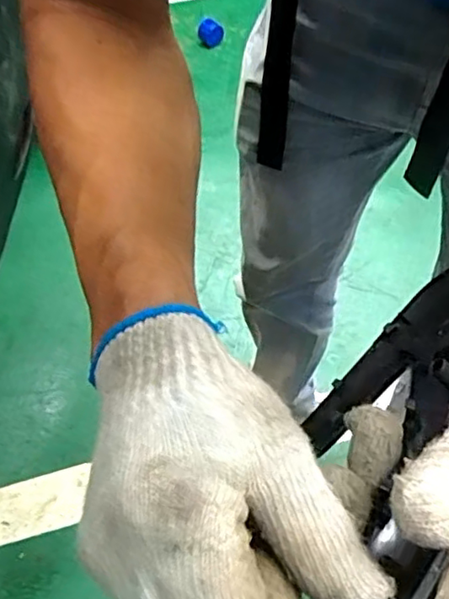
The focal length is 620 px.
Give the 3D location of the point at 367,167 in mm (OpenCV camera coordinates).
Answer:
(149, -137, 667)

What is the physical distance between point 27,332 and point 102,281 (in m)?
0.982

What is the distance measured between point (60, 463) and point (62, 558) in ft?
0.553

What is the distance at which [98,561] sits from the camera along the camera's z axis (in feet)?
0.635

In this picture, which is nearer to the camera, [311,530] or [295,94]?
[311,530]

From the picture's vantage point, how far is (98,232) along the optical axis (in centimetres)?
27.6

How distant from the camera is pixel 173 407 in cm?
20.6

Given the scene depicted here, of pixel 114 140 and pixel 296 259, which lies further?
pixel 296 259

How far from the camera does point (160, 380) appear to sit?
0.719ft

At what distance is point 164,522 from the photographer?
178mm

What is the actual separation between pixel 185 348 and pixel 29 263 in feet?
3.491

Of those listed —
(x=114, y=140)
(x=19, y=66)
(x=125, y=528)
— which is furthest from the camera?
(x=19, y=66)

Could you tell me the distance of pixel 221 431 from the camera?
20.2 centimetres

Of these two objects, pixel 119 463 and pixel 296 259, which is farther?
pixel 296 259

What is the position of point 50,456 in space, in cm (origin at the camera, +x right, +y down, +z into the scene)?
(-31.1, 28.0, 106.9)

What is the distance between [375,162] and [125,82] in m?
0.410

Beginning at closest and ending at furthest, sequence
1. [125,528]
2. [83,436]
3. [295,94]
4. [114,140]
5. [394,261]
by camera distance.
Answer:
[125,528], [114,140], [295,94], [83,436], [394,261]

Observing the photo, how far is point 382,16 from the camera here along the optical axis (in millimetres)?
523

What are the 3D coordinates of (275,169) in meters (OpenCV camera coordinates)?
(0.053, -0.137, 0.669)

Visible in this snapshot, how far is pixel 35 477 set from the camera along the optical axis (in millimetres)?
1055

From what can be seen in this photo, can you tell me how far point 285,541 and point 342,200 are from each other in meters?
0.531

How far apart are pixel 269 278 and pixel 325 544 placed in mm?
567

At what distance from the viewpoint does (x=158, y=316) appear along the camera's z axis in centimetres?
24.0
